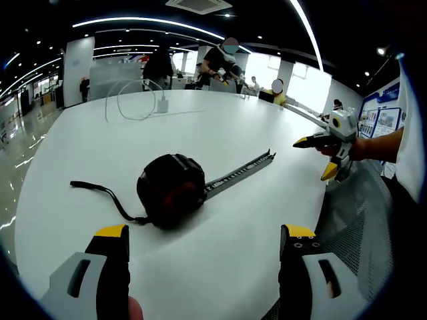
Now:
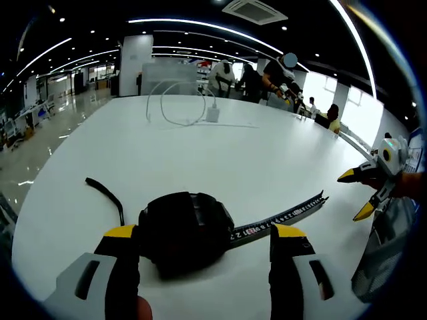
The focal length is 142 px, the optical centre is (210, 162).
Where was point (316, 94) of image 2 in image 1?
[259, 73]
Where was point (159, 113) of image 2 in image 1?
[114, 113]
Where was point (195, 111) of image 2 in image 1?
[147, 105]
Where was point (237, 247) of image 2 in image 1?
[211, 197]
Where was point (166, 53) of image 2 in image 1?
[106, 54]
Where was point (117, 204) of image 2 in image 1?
[108, 191]
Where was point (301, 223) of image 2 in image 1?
[256, 175]
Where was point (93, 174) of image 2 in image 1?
[77, 177]
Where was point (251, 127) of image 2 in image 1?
[198, 111]
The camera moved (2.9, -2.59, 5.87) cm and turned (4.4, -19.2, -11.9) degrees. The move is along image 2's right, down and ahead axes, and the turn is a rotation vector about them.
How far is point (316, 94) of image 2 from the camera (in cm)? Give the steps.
Same point in image 1: (259, 73)
Lens distortion: too large to triangulate
Depth ~ 397.5 cm
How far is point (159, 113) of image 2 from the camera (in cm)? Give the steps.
Same point in image 1: (114, 113)
Lens distortion: too large to triangulate
Depth ~ 53.4 cm
